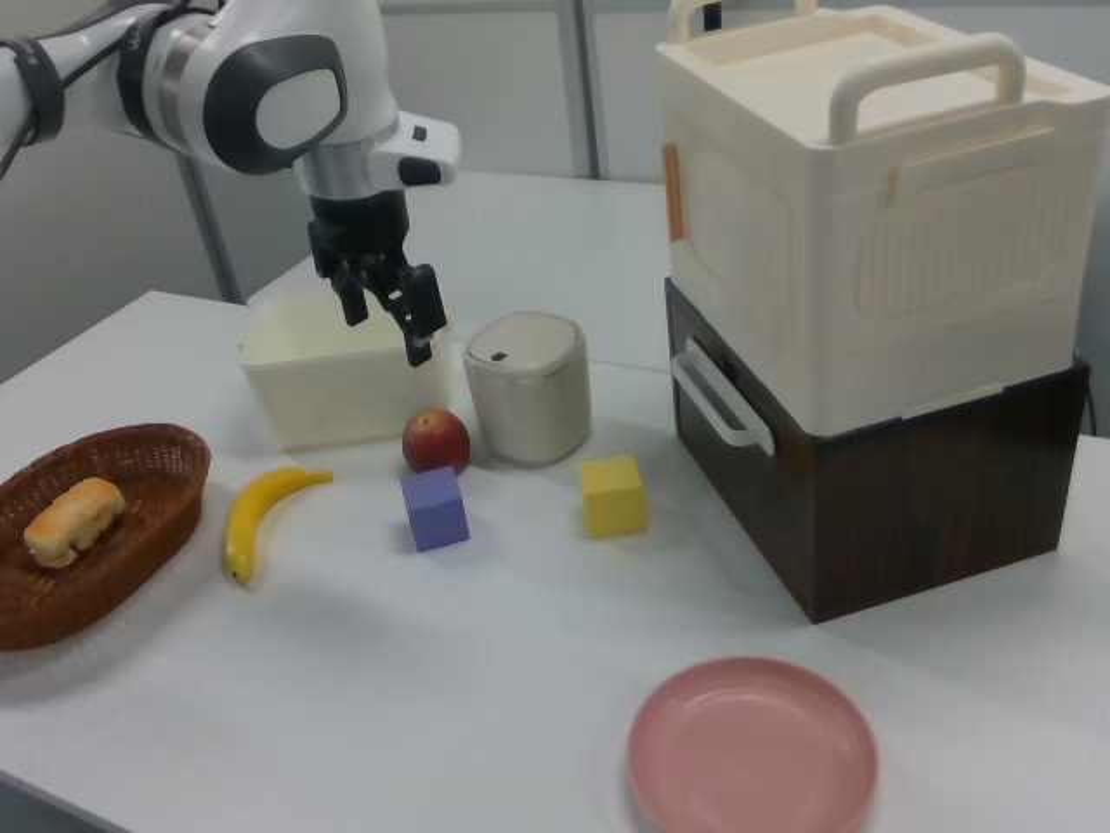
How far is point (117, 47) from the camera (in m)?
0.710
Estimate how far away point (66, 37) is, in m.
0.702
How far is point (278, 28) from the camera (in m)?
0.690
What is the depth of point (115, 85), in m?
0.716
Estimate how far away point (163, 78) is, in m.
0.687
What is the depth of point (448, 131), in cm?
82.5
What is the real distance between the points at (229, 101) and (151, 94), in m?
0.067
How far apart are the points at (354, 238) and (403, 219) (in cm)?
4.5
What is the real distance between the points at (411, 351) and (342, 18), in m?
0.286
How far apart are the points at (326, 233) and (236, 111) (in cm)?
17.7
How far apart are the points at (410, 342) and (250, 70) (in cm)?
28.6
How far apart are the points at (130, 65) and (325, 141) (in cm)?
13.9
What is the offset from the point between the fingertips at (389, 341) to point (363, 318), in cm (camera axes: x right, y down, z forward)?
-2.8, -2.3, 2.5
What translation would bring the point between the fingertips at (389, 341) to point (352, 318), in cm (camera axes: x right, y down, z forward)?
-3.6, -2.2, 1.6
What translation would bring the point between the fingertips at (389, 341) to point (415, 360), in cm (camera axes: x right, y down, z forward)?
2.8, 1.9, -3.7
